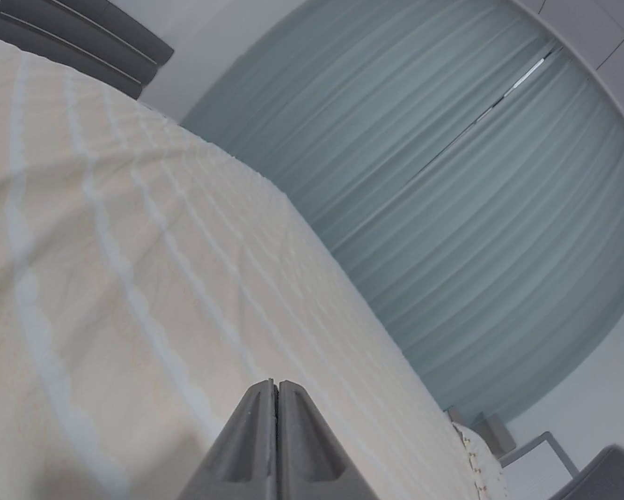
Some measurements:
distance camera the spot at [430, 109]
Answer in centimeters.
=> 135.3 centimeters
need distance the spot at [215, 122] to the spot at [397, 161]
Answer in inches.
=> 55.3 inches
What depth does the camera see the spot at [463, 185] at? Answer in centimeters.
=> 131.4 centimeters
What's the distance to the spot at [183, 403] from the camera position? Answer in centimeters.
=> 12.7 centimeters
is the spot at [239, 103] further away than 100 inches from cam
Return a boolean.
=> false
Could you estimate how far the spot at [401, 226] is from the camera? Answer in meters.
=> 1.402 meters
